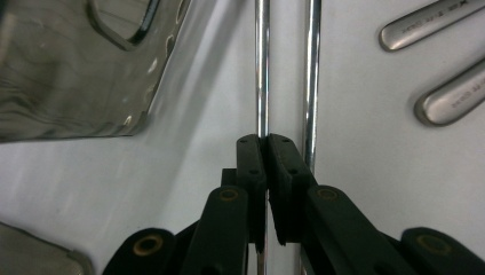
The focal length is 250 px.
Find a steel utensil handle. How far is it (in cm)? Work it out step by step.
Pixel: (448, 102)
Edges: (447, 82), (466, 113)
Size in the image = sqrt((466 - 447)^2 + (113 - 82)^2) = 36 px
Physical size: about 1.6 cm
Distance from the camera = focal length * physical size / size in the image = 250 * 1.6 / 36 = 11.1 cm
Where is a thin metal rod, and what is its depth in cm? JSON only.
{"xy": [263, 25], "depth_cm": 11.4}
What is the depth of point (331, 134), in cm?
11.5
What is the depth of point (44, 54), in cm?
5.0
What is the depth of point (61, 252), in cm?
11.3
